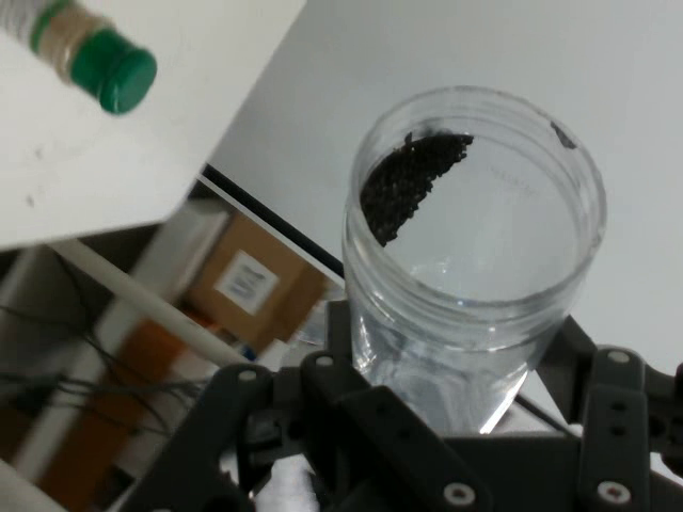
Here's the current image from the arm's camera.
Operator: Give me the range from the camera to pixel x=652, y=101. I need it in metres. Answer in JSON.
Robot: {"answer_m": 0.89}
Operator: Depth reading at pixel x=21, y=419? I need it in metres. Answer in JSON.
Robot: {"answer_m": 1.56}
Operator: Is pixel x=97, y=347 farther from the camera than pixel x=411, y=81? Answer in JSON.
Robot: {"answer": true}
